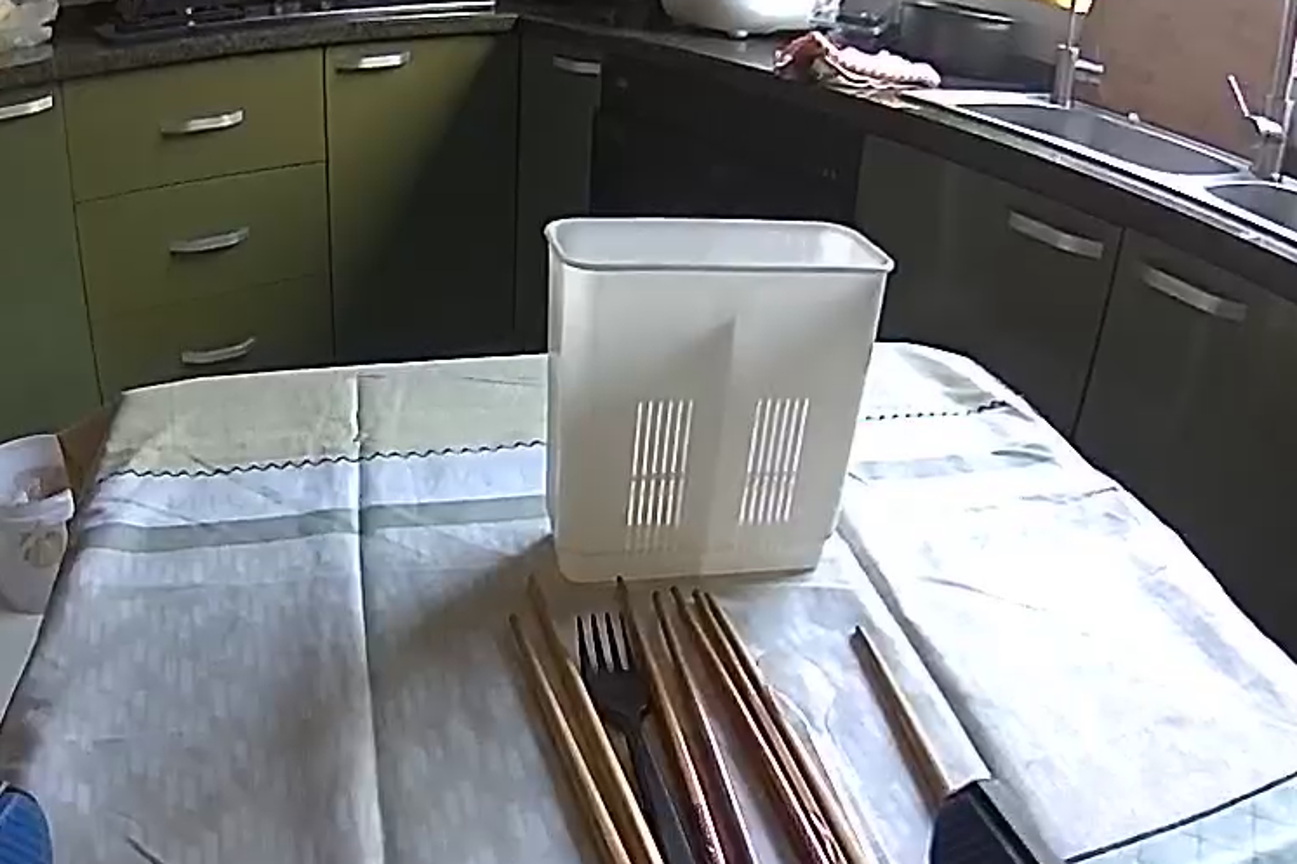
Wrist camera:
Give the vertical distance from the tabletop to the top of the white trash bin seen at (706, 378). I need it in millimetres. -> Approximately 158 mm.
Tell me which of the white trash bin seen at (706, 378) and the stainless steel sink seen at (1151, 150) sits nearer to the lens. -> The white trash bin.
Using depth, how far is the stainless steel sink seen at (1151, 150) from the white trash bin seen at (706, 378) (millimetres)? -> Approximately 1225 mm.
